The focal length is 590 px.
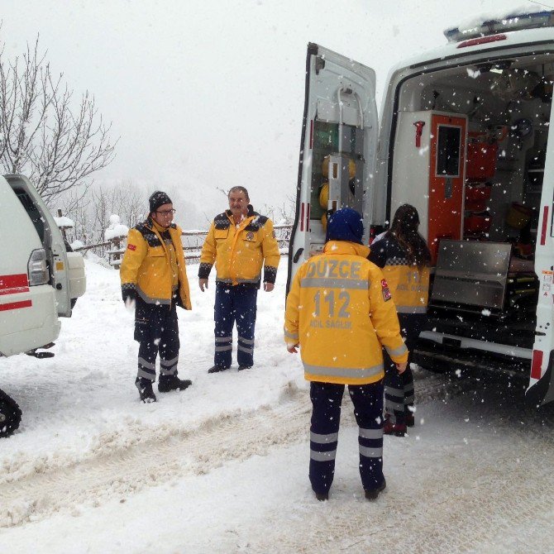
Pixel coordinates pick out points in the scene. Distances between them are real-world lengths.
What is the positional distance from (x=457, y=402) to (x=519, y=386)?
1.07 meters

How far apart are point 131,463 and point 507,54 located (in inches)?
158

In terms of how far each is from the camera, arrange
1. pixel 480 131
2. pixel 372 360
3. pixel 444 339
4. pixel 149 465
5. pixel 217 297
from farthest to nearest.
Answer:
pixel 480 131 > pixel 217 297 > pixel 444 339 > pixel 149 465 > pixel 372 360

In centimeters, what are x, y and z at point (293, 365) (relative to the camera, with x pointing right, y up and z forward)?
(18, -92, 610)

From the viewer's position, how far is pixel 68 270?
4.75 m

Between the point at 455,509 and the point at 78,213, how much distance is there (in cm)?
4279

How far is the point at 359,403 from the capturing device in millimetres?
3396

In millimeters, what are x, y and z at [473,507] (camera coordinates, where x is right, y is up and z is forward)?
(1121, -1314, 3363)

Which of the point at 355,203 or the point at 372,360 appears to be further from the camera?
the point at 355,203

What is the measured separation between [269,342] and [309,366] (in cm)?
391

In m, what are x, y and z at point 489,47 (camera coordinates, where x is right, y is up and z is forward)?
(1.64, 1.77, 4.54)

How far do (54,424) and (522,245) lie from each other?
5615mm

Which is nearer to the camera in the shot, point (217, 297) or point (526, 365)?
point (526, 365)

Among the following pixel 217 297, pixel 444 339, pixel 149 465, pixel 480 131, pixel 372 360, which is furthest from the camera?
pixel 480 131

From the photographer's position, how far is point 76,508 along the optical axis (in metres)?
3.29

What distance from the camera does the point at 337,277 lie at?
3.23 metres

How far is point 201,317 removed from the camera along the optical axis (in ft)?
28.4

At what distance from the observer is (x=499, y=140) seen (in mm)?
7523

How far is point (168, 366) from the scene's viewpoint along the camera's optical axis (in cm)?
532

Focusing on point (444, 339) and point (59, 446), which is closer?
point (59, 446)

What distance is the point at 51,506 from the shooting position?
332 cm

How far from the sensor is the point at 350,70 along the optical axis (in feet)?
16.8

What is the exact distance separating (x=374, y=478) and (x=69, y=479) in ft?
6.12
